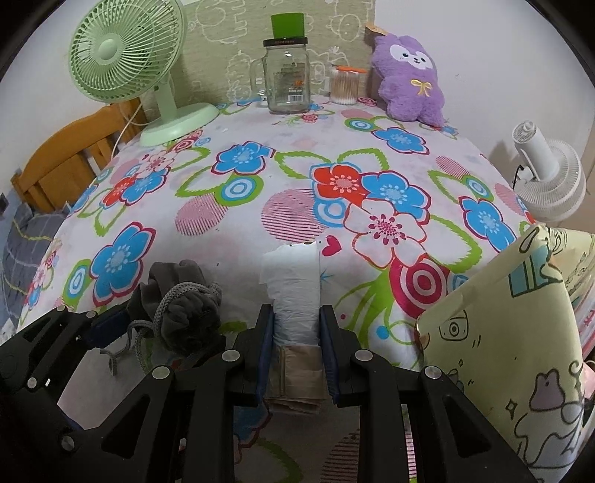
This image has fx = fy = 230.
1. Would you mind estimating how wide the white plastic roll at (x=290, y=272) is in mm?
27
2. Is the purple plush toy or is the white plastic roll at (x=290, y=272) the farther one from the camera?
purple plush toy
